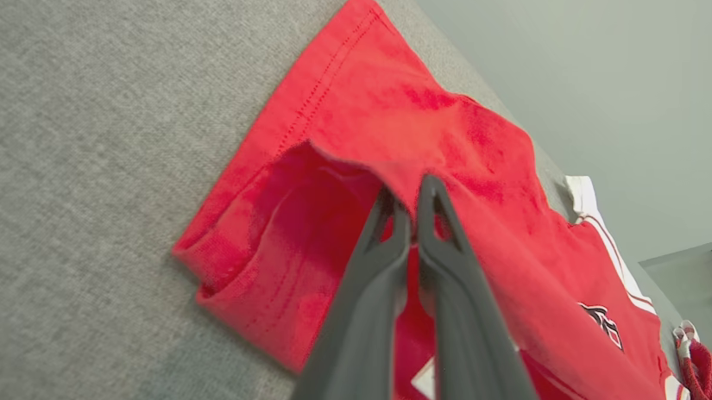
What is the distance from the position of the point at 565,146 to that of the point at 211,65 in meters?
0.69

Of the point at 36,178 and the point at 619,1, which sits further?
the point at 619,1

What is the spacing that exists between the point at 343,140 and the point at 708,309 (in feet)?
13.32

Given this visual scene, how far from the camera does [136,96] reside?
12.9 centimetres

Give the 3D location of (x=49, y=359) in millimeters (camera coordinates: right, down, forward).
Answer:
(-68, 35, 100)

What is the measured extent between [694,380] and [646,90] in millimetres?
421

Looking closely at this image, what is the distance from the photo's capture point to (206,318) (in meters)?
0.12

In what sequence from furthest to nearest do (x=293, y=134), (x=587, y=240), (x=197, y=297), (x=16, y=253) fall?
(x=587, y=240) → (x=293, y=134) → (x=197, y=297) → (x=16, y=253)

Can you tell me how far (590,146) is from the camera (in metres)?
0.68

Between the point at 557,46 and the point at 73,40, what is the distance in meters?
0.62

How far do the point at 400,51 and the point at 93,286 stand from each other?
17.9cm

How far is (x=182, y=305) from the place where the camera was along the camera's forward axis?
12.0 centimetres

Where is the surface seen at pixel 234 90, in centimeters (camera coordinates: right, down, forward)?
(-4.3, -3.9, 15.2)

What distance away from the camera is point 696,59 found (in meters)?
0.54

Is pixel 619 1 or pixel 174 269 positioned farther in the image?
pixel 619 1

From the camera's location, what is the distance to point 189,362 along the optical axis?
0.385 ft

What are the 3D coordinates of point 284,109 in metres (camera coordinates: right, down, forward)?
(-0.026, -0.034, 0.159)

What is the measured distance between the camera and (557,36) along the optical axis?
1.879ft

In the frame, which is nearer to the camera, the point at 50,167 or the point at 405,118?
the point at 50,167

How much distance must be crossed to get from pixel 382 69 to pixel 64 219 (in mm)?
147

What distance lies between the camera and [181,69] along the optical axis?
0.463 feet

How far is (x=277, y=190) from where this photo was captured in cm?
13.9

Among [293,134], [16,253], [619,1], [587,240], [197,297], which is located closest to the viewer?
[16,253]
